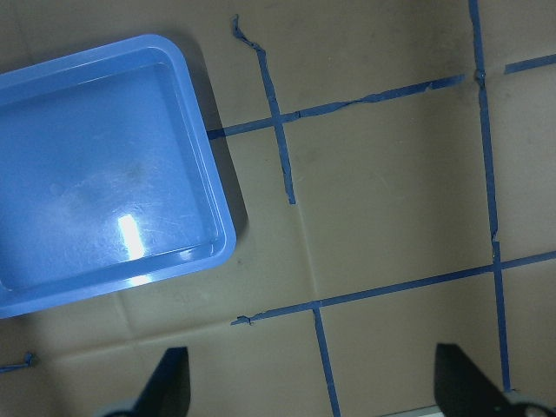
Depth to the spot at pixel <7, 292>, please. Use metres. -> About 0.510 m
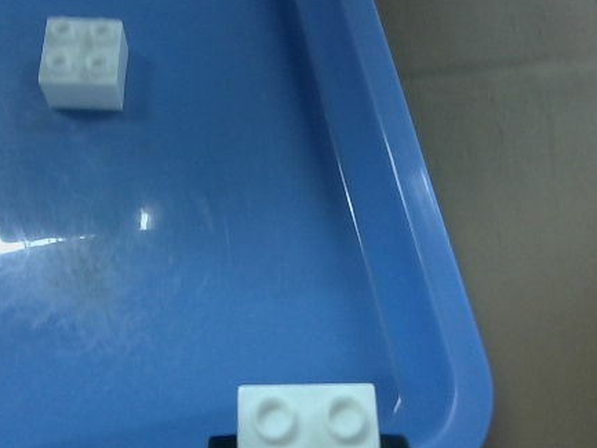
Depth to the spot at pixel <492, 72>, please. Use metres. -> About 0.310 m
